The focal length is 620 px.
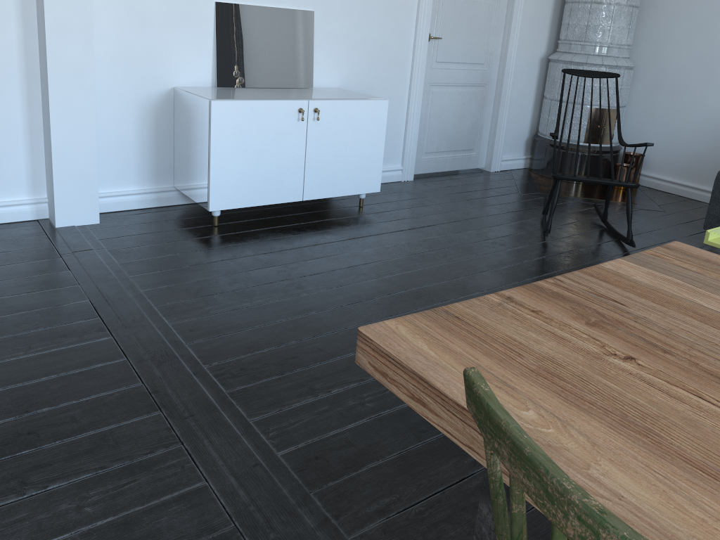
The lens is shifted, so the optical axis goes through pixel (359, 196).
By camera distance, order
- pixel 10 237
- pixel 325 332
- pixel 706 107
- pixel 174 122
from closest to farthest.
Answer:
pixel 325 332 < pixel 10 237 < pixel 174 122 < pixel 706 107

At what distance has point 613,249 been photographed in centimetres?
373

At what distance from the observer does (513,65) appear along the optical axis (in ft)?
17.6

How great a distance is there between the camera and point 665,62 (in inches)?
208

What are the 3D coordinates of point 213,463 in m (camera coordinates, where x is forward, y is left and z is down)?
(1.69, 0.40, 0.73)

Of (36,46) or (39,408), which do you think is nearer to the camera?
(39,408)

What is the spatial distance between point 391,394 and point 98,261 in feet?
5.32

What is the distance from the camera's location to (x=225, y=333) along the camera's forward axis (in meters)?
2.38

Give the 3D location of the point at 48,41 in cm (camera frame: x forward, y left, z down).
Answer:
(305, 154, -76)

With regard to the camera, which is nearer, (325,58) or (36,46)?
(36,46)

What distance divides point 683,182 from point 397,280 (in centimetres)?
343

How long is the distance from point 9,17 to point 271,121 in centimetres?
140

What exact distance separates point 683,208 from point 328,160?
9.67 feet

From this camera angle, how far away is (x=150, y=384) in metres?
2.01

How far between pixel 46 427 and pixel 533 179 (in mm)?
4437

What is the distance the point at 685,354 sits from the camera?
101cm

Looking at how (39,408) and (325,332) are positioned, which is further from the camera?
(325,332)

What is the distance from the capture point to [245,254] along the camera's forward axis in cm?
318

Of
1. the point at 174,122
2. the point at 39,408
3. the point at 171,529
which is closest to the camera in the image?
the point at 171,529

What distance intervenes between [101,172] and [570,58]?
3.81 metres

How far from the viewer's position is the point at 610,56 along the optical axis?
17.0ft

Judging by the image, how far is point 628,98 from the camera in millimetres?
5570

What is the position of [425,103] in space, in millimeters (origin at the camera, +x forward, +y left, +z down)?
(4976, -523, -749)
